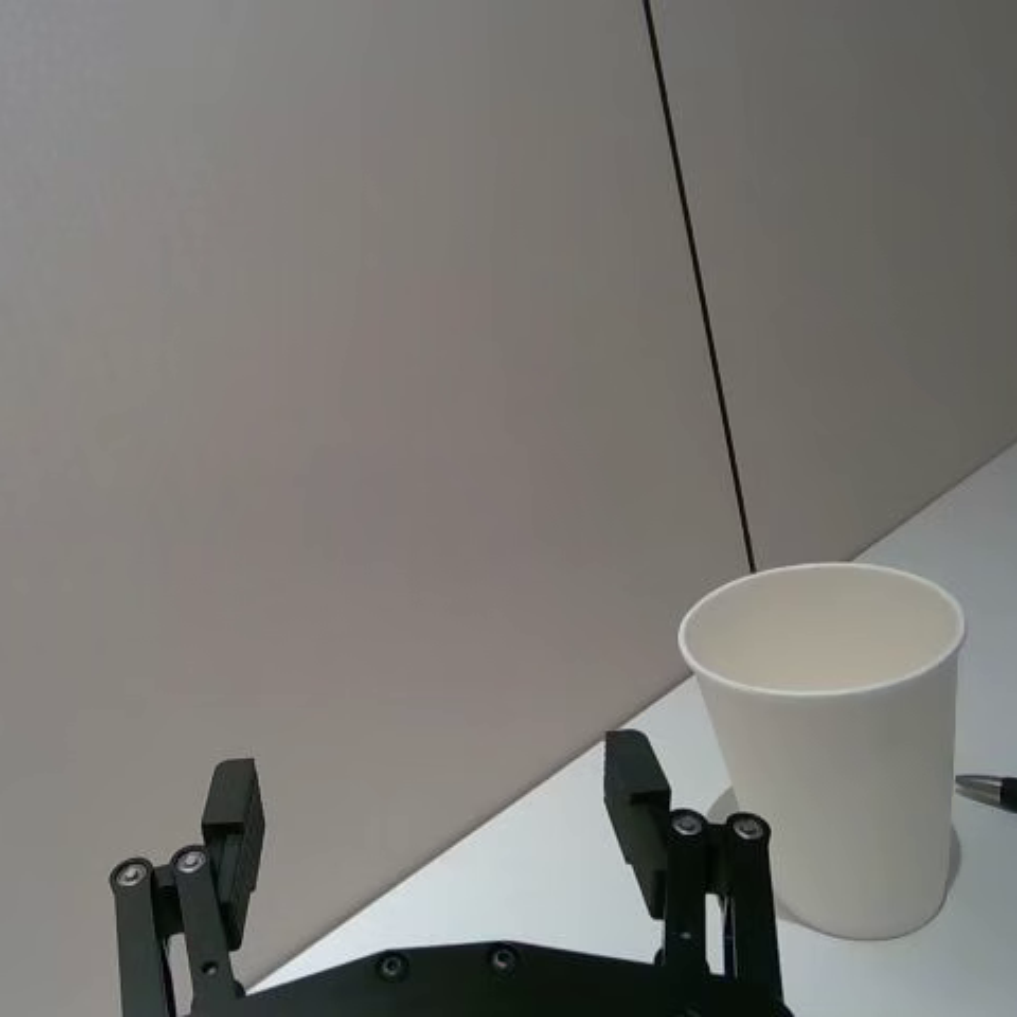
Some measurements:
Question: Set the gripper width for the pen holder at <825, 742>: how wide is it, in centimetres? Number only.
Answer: 7.4

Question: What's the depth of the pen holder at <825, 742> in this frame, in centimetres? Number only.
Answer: 25.8

